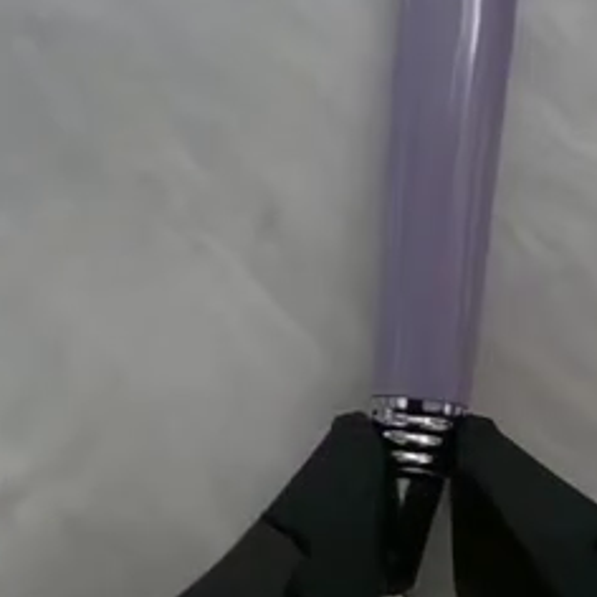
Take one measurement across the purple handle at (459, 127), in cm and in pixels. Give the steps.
Real size ≈ 1.4 cm
Opposite edges: (392, 122), (498, 130)
Size in the image = sqrt((498 - 392)^2 + (130 - 122)^2) = 106 px
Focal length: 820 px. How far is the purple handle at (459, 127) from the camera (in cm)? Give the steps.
Distance = focal length * real size / size in the image = 820 * 1.4 / 106 = 10.8 cm
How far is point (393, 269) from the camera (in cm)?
10.7
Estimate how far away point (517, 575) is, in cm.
7.5
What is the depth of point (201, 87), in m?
0.12
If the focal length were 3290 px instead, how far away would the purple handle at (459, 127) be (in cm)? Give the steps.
Distance = focal length * real size / size in the image = 3290 * 1.4 / 106 = 43.5 cm
